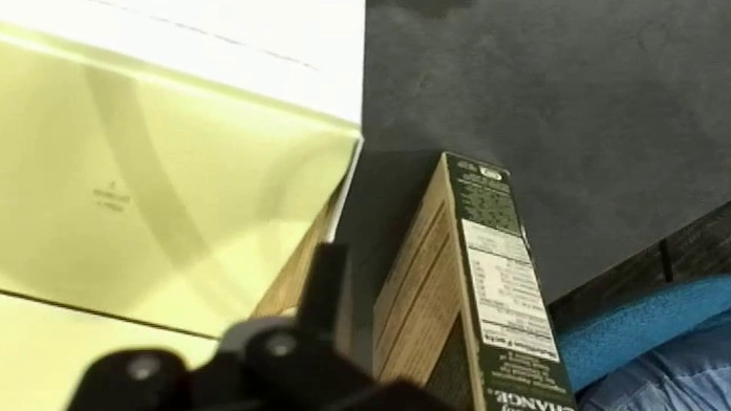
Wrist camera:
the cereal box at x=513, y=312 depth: 270 millimetres
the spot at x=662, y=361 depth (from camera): 1064 millimetres
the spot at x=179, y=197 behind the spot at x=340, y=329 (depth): 76 millimetres
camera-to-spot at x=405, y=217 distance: 384 millimetres
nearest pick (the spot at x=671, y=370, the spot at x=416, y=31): The spot at x=416, y=31
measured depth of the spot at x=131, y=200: 207 millimetres
